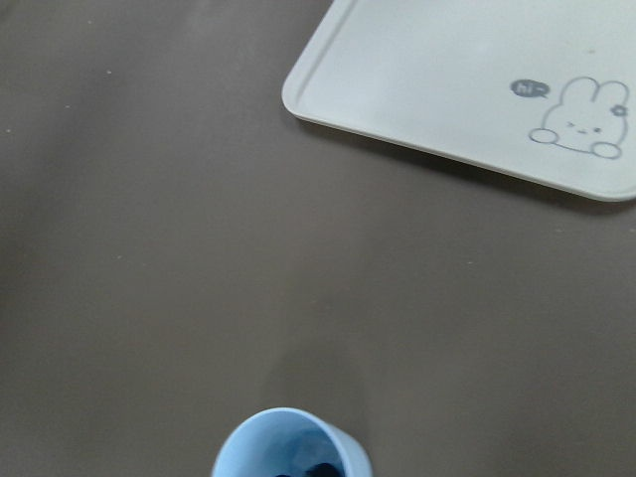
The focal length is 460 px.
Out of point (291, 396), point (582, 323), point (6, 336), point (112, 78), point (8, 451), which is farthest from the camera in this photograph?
point (112, 78)

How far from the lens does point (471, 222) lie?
32.9 centimetres

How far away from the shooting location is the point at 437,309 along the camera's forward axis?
0.314 metres

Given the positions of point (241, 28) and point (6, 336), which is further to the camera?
point (241, 28)

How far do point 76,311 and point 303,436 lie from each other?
0.856ft

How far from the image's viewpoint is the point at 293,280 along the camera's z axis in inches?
14.16

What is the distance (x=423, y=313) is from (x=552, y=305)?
8.0 cm

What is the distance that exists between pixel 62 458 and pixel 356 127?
0.361 metres

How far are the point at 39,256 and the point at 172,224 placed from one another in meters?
0.160

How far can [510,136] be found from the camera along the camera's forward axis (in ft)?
1.119

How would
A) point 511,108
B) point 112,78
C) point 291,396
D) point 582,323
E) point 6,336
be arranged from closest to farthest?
point 582,323, point 291,396, point 511,108, point 6,336, point 112,78

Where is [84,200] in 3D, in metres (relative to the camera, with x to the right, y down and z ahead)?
(-0.244, -0.038, 0.478)

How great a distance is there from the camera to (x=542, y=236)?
0.309 meters

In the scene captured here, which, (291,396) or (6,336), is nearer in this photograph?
(291,396)

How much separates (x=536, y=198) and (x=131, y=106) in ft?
1.386

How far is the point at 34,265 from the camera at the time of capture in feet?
1.528

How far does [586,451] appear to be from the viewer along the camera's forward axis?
0.257 m

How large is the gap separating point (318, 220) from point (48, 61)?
0.481 meters

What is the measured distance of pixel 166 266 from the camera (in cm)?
40.8

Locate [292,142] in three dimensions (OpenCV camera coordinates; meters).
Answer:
(-0.024, -0.085, 0.413)

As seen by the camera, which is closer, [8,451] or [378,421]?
[378,421]

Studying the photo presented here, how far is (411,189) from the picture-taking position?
0.355m

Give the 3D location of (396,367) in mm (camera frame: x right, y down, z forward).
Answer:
(52, 88, 309)
